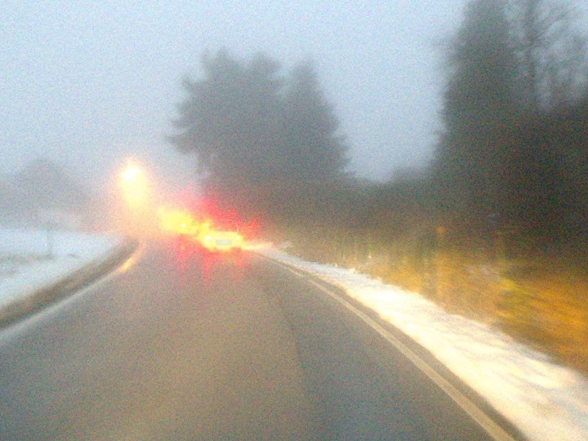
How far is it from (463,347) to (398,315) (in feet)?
8.83

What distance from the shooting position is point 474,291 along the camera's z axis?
414 inches

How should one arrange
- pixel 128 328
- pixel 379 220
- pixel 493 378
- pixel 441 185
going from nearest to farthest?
pixel 493 378, pixel 128 328, pixel 441 185, pixel 379 220

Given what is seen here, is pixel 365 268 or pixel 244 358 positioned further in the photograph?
pixel 365 268

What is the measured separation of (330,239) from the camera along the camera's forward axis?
24469 mm

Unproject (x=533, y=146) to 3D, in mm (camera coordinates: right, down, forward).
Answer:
(2888, -844, 8449)

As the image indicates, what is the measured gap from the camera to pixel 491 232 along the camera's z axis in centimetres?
1038

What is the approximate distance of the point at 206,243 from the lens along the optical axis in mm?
28570

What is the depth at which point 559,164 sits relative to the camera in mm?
7965

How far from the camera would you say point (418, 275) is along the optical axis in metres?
13.5

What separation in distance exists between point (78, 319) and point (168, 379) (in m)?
4.45

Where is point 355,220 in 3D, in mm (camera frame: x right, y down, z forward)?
(1983, 2, 22739)

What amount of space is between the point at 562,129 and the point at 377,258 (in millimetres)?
10436

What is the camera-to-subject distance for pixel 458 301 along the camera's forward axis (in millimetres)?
11266

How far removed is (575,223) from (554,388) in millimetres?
2191

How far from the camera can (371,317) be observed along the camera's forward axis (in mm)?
10485

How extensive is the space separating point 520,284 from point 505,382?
101 inches

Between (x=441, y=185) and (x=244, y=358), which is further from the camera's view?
(x=441, y=185)

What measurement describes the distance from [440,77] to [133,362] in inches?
376

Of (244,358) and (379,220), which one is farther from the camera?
(379,220)

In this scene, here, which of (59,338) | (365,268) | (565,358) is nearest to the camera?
(565,358)

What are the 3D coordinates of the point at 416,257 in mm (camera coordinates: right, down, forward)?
(2723, 795, 15721)

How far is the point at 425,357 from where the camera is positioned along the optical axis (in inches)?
301
